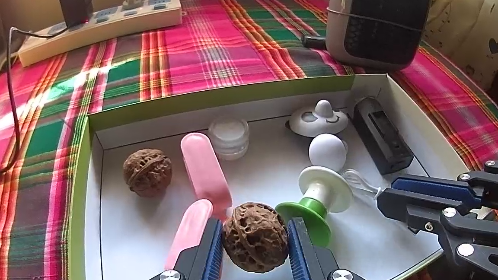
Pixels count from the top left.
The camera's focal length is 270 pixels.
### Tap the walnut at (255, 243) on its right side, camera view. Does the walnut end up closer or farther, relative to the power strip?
Closer.

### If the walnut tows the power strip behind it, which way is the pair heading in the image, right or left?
Right.

